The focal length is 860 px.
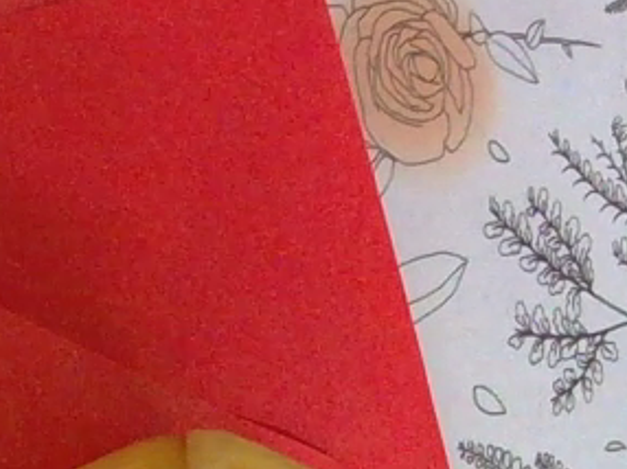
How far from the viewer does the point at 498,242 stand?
134mm

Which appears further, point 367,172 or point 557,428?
point 557,428

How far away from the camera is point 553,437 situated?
5.45 inches

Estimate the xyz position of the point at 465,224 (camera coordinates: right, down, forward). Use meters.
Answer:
(0.022, -0.002, 0.130)

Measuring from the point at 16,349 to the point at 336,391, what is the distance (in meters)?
0.04

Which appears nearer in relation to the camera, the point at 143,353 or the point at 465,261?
the point at 143,353

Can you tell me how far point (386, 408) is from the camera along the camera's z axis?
0.380 feet

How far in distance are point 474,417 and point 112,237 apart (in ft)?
0.20

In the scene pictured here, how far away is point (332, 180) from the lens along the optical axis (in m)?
0.11

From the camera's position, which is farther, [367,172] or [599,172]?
[599,172]

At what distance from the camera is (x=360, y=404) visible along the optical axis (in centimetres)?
11.3

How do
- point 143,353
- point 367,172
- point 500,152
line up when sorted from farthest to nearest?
point 500,152
point 367,172
point 143,353

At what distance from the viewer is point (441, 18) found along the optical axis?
0.429ft

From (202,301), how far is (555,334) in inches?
2.57

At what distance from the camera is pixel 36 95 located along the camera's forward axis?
0.09 metres

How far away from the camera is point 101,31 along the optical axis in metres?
0.09

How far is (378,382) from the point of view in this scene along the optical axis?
115 mm

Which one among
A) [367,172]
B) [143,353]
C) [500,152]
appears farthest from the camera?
[500,152]

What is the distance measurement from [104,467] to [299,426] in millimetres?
30

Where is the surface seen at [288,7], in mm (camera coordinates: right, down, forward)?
(-3, -29, 108)

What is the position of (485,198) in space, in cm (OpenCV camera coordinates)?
(2.5, -0.6, 13.3)

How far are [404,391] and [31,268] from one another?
5.4 centimetres
